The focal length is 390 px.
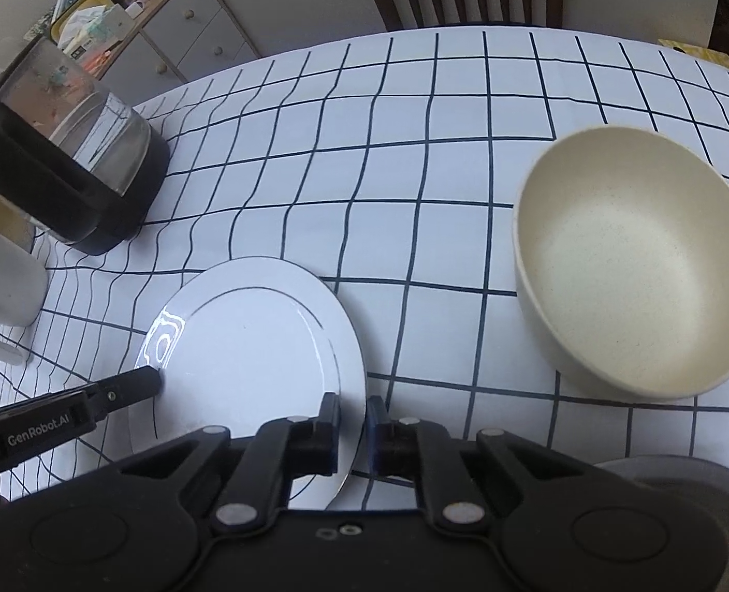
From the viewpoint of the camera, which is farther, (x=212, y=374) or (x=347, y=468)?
(x=212, y=374)

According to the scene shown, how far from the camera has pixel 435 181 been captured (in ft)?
0.695

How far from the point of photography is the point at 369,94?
0.255 meters

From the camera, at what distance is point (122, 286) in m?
0.265

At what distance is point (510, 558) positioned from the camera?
0.043m

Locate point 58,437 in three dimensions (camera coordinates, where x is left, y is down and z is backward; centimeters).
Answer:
(13.7, 6.2, -12.3)

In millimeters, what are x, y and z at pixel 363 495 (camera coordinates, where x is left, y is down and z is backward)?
(0, 88, -155)

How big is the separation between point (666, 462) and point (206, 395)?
20.8cm

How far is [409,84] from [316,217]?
125 mm

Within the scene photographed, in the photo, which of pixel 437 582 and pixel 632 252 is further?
pixel 632 252

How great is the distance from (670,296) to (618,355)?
43mm

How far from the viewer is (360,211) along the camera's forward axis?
21.9 centimetres

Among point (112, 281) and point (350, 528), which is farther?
point (112, 281)

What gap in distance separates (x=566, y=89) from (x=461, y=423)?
22.6 cm

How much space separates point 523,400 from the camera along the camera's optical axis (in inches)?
6.22

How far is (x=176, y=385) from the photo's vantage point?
195 mm

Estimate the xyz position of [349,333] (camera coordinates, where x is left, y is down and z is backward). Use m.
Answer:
(0.007, 0.017, -0.173)

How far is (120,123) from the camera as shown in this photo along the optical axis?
24.8 centimetres

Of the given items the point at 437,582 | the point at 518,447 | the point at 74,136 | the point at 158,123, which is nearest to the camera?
the point at 437,582

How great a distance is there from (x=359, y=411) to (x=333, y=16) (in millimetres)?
1037

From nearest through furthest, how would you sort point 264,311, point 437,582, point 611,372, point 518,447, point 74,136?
point 437,582 < point 518,447 < point 611,372 < point 264,311 < point 74,136

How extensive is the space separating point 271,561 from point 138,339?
246 mm

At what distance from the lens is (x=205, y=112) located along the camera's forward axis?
0.316m
